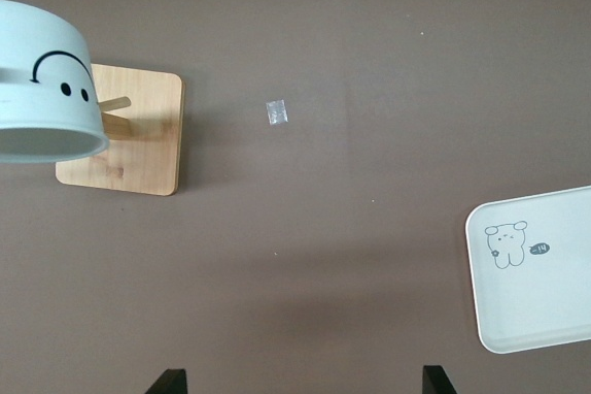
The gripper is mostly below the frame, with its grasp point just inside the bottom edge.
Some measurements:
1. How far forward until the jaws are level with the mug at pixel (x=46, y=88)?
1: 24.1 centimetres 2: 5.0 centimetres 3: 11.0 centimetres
3
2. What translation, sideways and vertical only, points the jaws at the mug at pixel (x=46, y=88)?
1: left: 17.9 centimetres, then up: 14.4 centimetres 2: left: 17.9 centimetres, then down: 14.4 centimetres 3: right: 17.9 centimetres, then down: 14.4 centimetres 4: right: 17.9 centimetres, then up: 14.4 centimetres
1
